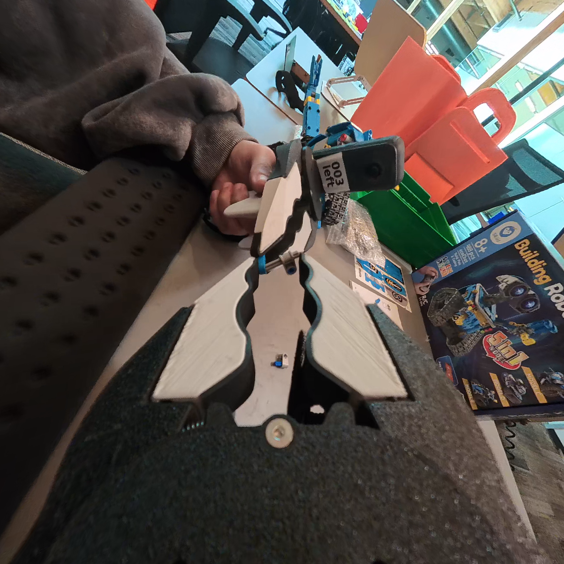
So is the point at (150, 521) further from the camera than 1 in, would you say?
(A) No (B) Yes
B
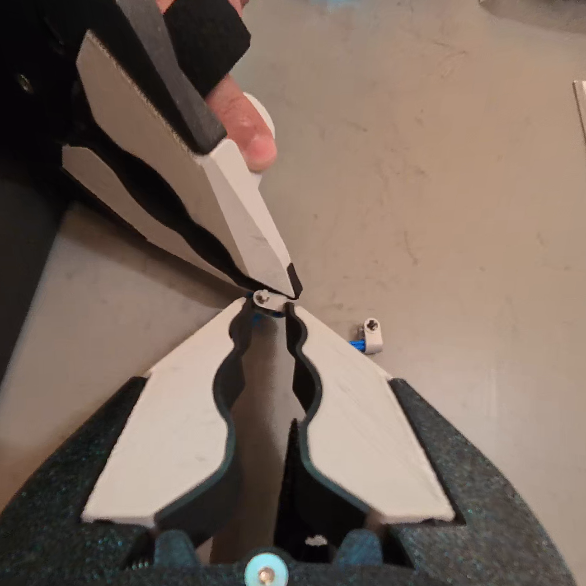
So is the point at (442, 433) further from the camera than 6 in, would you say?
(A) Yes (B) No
B
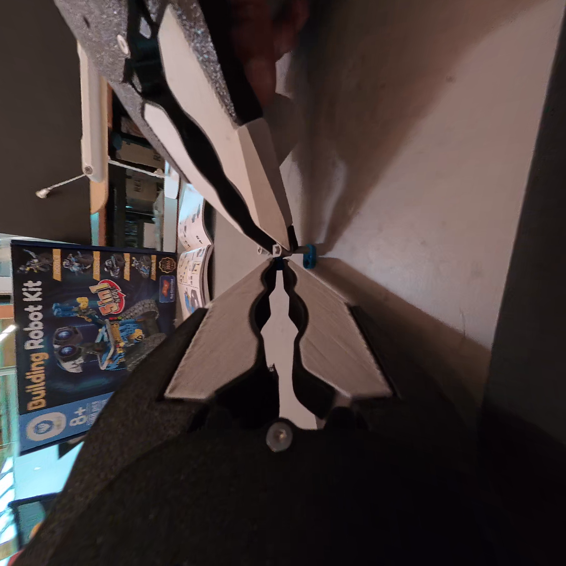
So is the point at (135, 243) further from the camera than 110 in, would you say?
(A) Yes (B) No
A
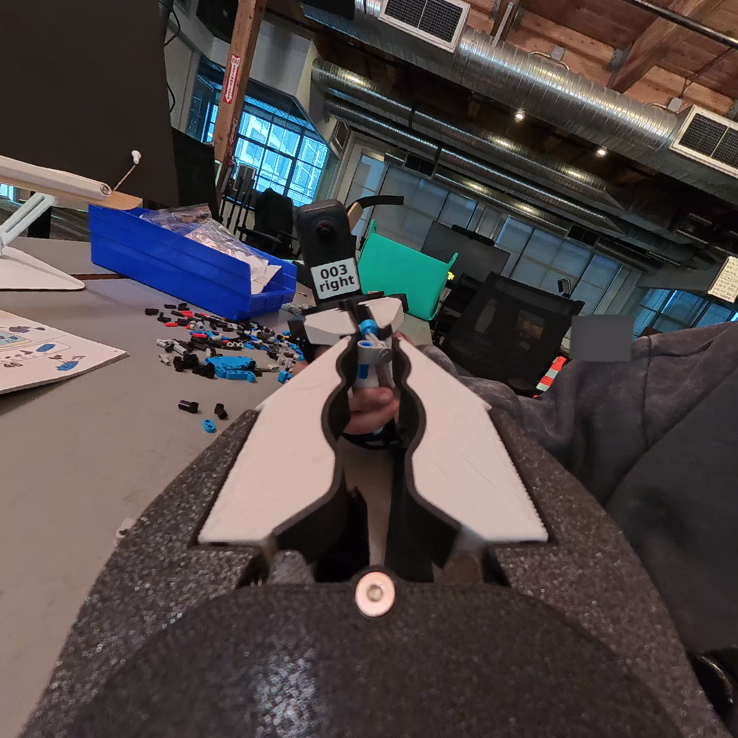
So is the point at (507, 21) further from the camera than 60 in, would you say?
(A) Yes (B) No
A
